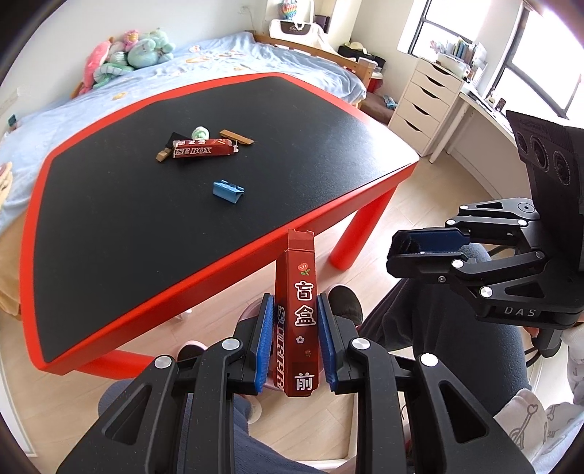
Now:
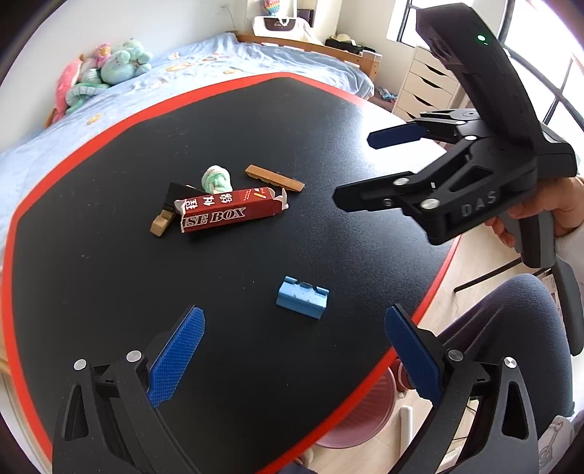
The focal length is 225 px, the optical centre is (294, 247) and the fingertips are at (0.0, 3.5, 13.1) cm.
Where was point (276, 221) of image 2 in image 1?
[229, 158]
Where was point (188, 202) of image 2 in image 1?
[180, 141]
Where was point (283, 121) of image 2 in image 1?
[259, 107]
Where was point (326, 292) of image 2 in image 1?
[242, 189]
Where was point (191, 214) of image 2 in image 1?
[180, 147]
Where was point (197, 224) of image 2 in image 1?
[182, 153]
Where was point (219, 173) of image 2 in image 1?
[202, 131]
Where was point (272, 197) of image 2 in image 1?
[228, 144]
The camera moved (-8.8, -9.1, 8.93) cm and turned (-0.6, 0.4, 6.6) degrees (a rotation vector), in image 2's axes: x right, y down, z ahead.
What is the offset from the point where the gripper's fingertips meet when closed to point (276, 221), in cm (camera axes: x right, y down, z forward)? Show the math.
In image 1: (229, 158)
Lens distortion: too large to triangulate
Estimated depth ≈ 18.9 cm
Right of the camera = (x - centre x) × depth / focal length = (276 - 294) × 18.9 / 225 = -1.5 cm
Down from the camera = (y - centre y) × depth / focal length = (221 - 247) × 18.9 / 225 = -2.2 cm
Offset = (right, down, depth) - fingertips = (-1.5, -2.2, 18.9) - (0.0, 3.5, 13.1) = (-1.5, -5.7, 5.8) cm
If I closed now, would that point be between the fingertips? no
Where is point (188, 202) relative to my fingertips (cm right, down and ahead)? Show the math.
In image 1: (180, 141)
Lens distortion: too large to triangulate
Estimated depth ≈ 16.0 cm
Right of the camera ≈ -8.3 cm
Down from the camera ≈ -3.5 cm
Offset = (right, down, depth) - fingertips = (-8.3, -3.5, 16.0) - (0.0, 3.5, 13.1) = (-8.3, -7.0, 2.9) cm
If I closed now, would that point be between the fingertips? no
